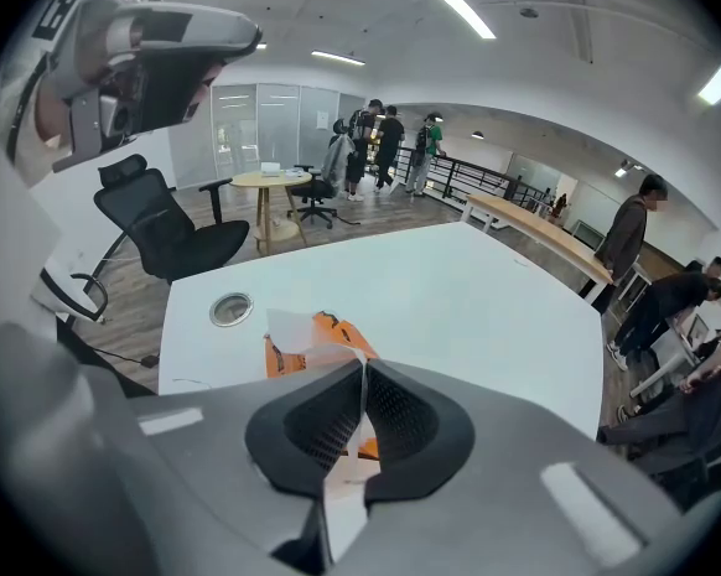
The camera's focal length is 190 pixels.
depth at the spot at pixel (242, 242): 99.7 cm
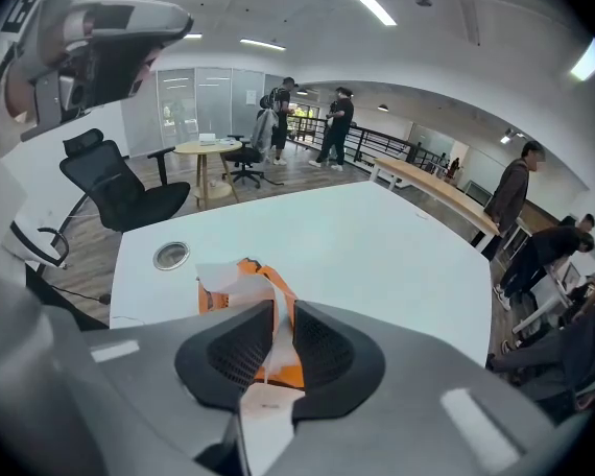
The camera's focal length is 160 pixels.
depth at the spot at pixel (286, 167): 267.6 cm
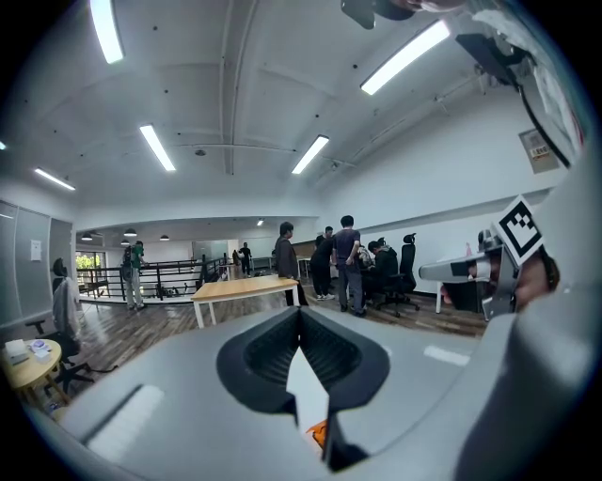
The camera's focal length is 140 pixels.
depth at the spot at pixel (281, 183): 359.0 cm
